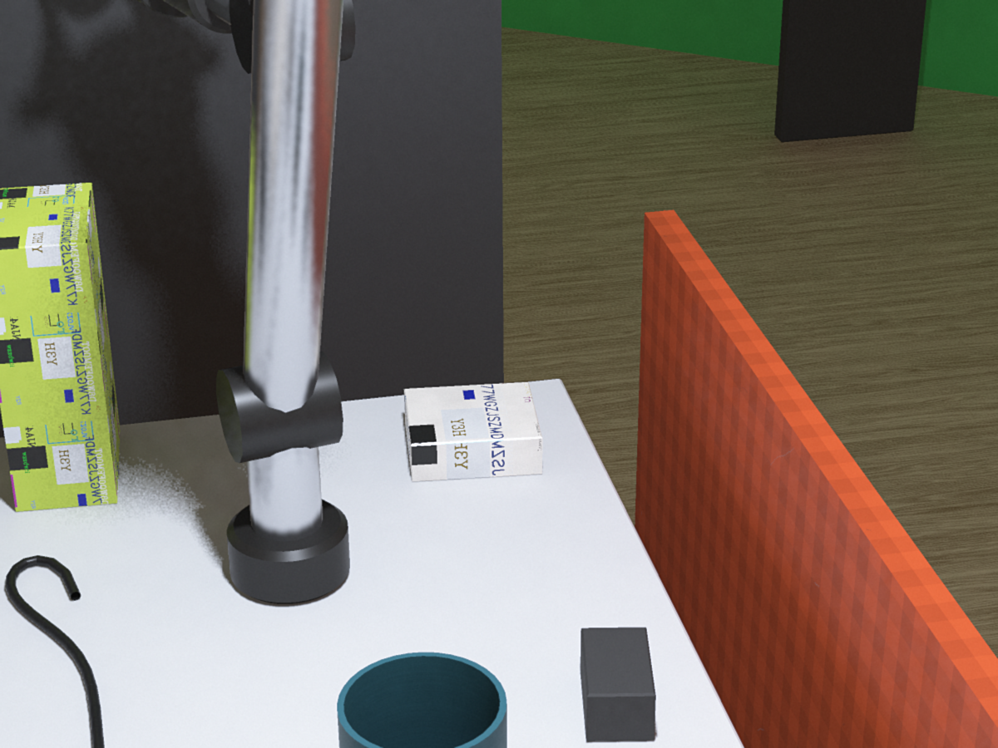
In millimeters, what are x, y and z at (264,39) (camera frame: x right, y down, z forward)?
(-104, -149, 867)

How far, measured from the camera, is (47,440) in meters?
1.147

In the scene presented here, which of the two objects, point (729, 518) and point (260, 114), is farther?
point (729, 518)

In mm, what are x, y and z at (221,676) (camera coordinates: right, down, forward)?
(-146, 159, 1023)

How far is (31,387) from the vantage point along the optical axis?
44.48 inches

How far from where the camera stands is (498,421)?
1206 millimetres

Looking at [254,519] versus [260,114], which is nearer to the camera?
[260,114]

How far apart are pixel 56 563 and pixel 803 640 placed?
0.422 m

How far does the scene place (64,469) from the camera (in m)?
1.158

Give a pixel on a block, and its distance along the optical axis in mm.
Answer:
[617,684], 967 mm

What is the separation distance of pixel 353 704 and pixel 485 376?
73.7 cm

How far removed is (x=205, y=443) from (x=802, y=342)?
1.868 meters

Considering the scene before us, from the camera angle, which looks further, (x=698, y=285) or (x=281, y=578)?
(x=698, y=285)

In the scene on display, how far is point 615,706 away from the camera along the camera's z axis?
0.963 meters

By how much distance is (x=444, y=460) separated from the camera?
1189mm

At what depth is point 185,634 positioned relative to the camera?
1057mm

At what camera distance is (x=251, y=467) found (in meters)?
1.060

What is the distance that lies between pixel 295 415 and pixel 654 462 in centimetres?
36.1
